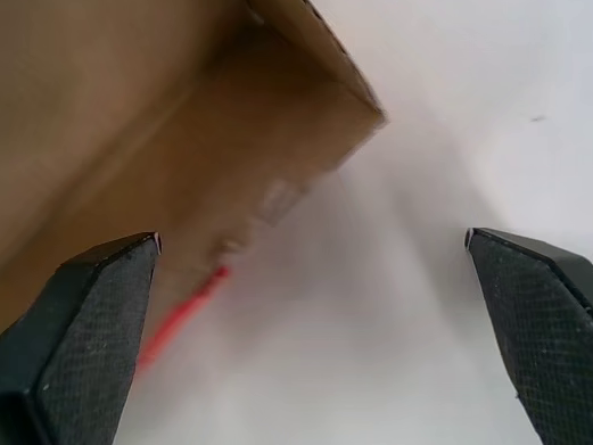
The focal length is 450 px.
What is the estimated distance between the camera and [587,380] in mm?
64

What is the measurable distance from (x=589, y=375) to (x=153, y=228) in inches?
3.68

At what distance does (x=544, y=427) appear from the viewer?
75 millimetres

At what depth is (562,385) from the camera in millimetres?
69

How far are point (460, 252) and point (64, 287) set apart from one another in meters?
0.082

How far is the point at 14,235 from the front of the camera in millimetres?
124

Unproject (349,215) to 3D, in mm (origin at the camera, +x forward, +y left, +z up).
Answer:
(110, -13, 2)

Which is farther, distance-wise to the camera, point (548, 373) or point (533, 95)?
point (533, 95)

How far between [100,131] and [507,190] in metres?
0.103

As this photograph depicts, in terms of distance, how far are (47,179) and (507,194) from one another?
0.381 feet

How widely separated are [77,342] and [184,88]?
79 millimetres

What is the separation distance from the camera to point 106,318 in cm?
7.3

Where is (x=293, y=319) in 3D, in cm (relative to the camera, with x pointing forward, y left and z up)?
(10.8, 0.1, -2.3)

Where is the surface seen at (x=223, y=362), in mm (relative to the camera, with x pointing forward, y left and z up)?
(108, 17, -33)

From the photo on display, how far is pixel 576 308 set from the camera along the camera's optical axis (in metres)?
0.066

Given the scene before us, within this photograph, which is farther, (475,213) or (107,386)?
(475,213)

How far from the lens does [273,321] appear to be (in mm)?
109

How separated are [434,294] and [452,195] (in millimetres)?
23

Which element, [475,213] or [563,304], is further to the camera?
[475,213]

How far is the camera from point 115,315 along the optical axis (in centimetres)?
7.6

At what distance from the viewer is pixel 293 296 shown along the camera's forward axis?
109 mm
